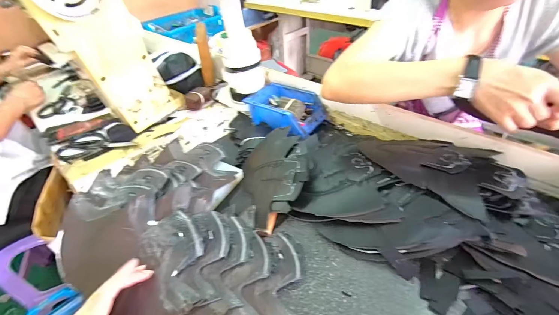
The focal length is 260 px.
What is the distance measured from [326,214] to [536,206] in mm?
301

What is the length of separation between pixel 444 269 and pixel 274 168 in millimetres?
307

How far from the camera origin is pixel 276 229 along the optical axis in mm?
432

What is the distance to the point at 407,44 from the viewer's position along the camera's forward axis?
0.537m

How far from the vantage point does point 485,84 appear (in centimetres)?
35.1

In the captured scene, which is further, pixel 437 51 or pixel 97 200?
pixel 437 51

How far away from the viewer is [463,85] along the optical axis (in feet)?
1.198

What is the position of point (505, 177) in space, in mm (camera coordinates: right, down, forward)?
(331, 30, 382)

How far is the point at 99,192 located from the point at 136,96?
26.7 cm

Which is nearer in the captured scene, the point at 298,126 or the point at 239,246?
the point at 239,246

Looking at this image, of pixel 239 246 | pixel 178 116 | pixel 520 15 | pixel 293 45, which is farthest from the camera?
pixel 293 45

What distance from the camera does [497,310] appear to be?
31.7 centimetres

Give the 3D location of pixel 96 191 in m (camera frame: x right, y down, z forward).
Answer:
(-0.328, 0.061, 0.468)

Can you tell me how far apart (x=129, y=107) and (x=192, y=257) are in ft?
1.415

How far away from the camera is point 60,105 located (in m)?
0.825

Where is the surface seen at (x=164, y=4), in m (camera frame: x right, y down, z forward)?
(-0.713, -0.948, 1.623)

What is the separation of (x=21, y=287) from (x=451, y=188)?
1346 millimetres

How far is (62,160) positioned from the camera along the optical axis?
631mm

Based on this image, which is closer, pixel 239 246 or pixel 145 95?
pixel 239 246

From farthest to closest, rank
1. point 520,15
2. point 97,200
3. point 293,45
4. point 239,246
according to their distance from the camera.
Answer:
point 293,45
point 520,15
point 97,200
point 239,246

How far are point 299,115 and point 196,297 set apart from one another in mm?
420

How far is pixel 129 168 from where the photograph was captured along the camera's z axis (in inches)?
20.91

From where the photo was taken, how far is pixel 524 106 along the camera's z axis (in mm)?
346
